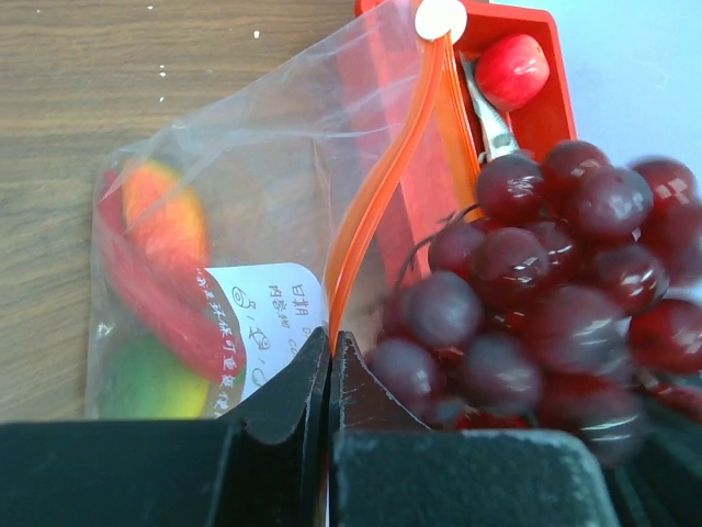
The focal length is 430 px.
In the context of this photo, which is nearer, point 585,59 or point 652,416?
point 652,416

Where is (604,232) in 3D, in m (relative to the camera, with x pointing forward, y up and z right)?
(0.115, 0.009, 0.067)

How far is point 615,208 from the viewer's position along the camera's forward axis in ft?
0.368

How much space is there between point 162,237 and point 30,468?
311mm

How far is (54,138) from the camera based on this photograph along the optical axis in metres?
0.289

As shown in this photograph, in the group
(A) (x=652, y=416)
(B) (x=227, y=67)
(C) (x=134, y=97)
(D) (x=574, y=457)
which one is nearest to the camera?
(D) (x=574, y=457)

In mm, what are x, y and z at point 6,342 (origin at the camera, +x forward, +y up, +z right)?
(270, -48, -225)

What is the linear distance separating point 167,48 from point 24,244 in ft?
0.589

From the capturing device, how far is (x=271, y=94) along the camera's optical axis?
0.380 meters

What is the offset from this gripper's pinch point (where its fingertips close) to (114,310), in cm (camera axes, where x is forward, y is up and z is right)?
(15.7, -0.7, -16.7)

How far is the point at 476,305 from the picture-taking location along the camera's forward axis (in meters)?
0.132

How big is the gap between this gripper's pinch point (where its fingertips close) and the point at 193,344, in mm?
201

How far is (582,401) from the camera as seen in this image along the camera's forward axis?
11.2 centimetres

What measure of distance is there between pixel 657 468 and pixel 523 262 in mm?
61

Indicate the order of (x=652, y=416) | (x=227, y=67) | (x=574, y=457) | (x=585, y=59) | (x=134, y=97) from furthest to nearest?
(x=585, y=59), (x=227, y=67), (x=134, y=97), (x=652, y=416), (x=574, y=457)

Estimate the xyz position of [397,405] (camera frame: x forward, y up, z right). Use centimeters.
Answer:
(8.3, -2.7, 0.8)

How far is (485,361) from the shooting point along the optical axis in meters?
0.125

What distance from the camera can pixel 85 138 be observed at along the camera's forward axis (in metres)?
0.299

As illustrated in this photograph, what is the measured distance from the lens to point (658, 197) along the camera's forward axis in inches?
4.72

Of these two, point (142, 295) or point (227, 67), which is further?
point (227, 67)

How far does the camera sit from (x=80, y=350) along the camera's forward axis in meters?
0.292

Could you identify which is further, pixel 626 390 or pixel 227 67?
pixel 227 67

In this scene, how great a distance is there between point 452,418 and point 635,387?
51 millimetres

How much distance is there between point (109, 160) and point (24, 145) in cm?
4.9

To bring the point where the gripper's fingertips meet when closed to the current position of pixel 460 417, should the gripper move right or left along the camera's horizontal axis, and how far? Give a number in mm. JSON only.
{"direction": "right", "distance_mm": 39}

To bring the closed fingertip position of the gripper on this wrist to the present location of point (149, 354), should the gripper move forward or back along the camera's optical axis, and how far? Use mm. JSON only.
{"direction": "forward", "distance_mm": 159}

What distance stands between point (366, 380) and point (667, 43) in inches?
23.12
